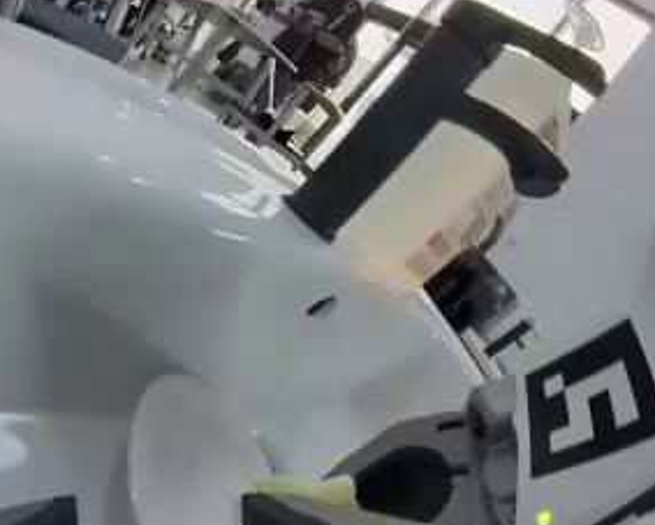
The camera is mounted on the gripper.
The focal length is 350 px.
Quick one: depth of the spot at pixel (156, 216)?
A. 2 in B. 5 in C. 1 in
Answer:
B.
distance from the spot at pixel (306, 364) to the spot at pixel (420, 415)?
A. 30 in B. 15 in C. 7 in
Answer:
C.
Does the spot at pixel (306, 364) or the spot at pixel (420, 415) sit farther from the camera?
A. the spot at pixel (306, 364) B. the spot at pixel (420, 415)
Answer:
B.
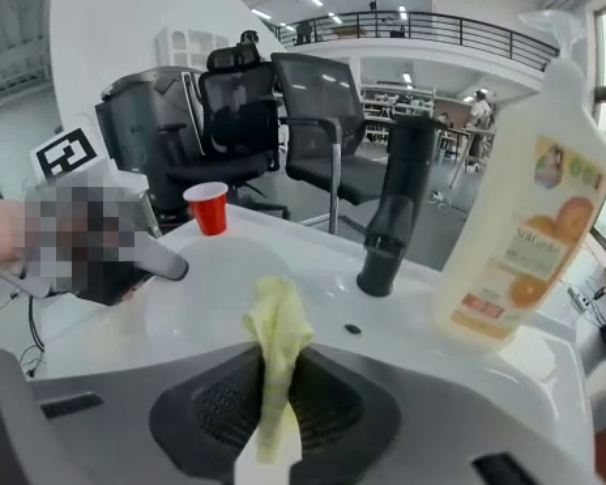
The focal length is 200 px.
Quick one: depth of the spot at pixel (312, 369)?
A. 2 in B. 3 in
Answer:
B.
distance from the spot at pixel (429, 217) to the spot at pixel (289, 149)?
A. 50 in B. 78 in
Answer:
A.
Does the spot at pixel (282, 90) or the spot at pixel (351, 235) sit farther from the camera?
A. the spot at pixel (282, 90) B. the spot at pixel (351, 235)
Answer:
B.
